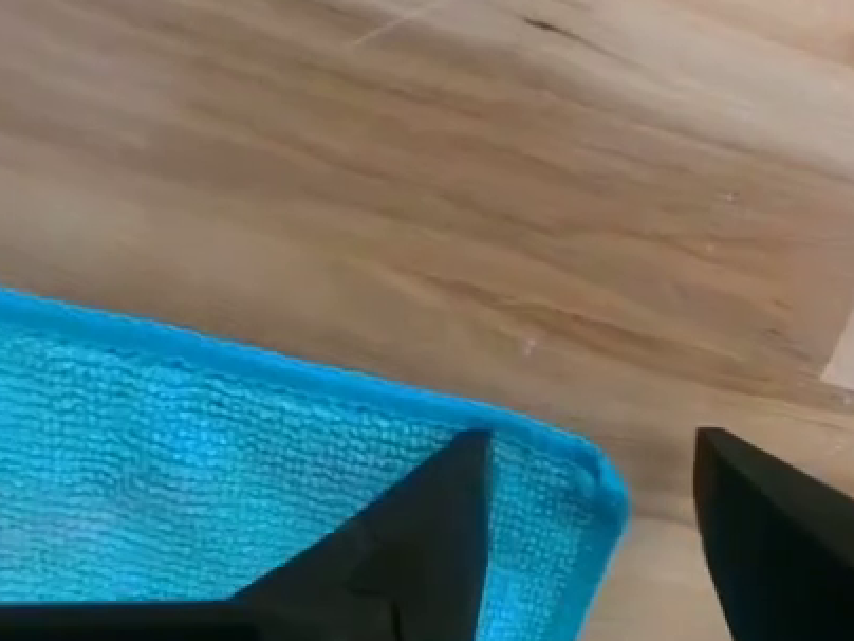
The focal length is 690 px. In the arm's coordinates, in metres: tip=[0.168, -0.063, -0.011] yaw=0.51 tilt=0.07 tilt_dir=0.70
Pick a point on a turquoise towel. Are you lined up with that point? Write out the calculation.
Turquoise towel: pixel (102, 455)
Spot straight below the gripper: (591, 443)
Gap right in the picture ≈ -0.076 m
Gap up in the picture ≈ 0.003 m
Picture right, in the arm's axes = (cos(yaw), sin(yaw)) = (cos(0.51), sin(0.51)) = (0.873, 0.488)
Picture up, in the arm's axes = (-sin(yaw), cos(yaw)) = (-0.488, 0.873)
Move = gap right × picture right + gap up × picture up = -0.076 × (0.873, 0.488) + 0.003 × (-0.488, 0.873) = (-0.068, -0.034) m
Target = tip + move = (0.168, -0.063) + (-0.068, -0.034) = (0.100, -0.097) m
Distance to move = √((-0.068)² + (-0.034)²) = 0.076 m
Lined up (within 0.02 m)? 0.076 ≥ 0.02, so no
